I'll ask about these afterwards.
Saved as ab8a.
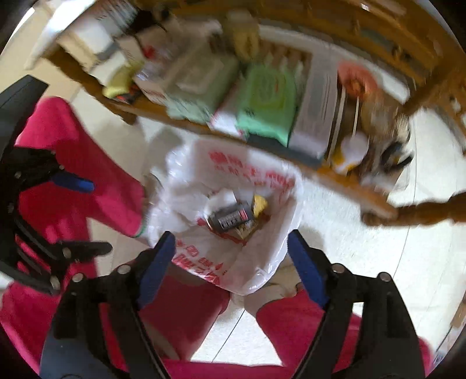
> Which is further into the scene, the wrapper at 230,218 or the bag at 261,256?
The wrapper
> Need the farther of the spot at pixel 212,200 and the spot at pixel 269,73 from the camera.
The spot at pixel 212,200
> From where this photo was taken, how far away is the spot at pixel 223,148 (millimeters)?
Roughly 310 millimeters
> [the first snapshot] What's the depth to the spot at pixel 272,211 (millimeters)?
Roughly 402 millimeters
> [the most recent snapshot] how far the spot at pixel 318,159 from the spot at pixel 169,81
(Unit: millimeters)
Roughly 333 millimeters
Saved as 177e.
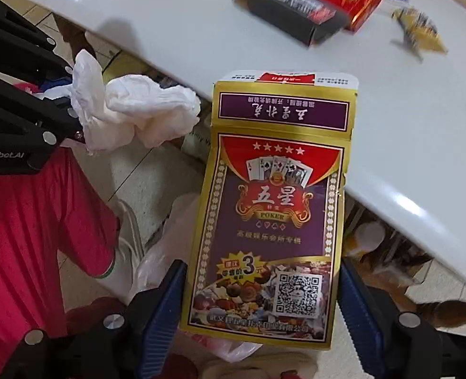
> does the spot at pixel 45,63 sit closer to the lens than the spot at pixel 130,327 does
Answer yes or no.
No
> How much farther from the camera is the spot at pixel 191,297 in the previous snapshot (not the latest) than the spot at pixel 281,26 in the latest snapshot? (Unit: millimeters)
99 millimeters
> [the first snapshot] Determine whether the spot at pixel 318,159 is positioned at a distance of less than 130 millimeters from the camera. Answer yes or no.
No
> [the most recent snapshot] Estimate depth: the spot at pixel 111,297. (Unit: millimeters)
Roughly 590 millimeters
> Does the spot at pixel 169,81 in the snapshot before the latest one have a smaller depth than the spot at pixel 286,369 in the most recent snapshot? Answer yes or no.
Yes
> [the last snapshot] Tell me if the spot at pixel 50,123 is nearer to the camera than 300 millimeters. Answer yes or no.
Yes
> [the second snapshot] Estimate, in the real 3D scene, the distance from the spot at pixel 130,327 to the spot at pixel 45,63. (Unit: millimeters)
Roughly 138 millimeters
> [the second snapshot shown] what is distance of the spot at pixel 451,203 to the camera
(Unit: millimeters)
Roughly 178 millimeters
